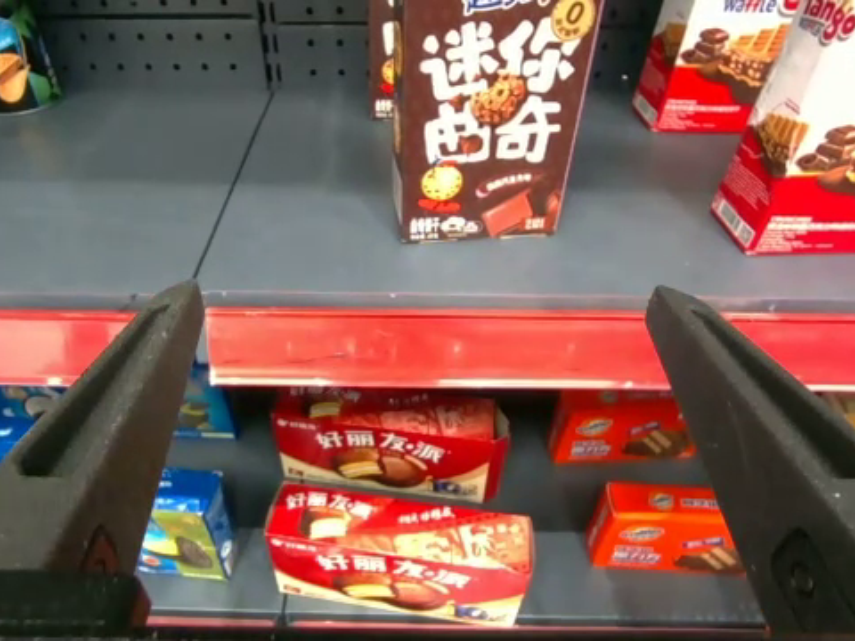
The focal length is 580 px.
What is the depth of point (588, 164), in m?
0.388
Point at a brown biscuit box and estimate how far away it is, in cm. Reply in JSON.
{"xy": [490, 56], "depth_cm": 26.1}
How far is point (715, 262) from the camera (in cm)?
30.7
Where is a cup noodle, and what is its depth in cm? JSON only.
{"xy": [843, 175], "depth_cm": 28.5}
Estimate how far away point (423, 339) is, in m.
0.283
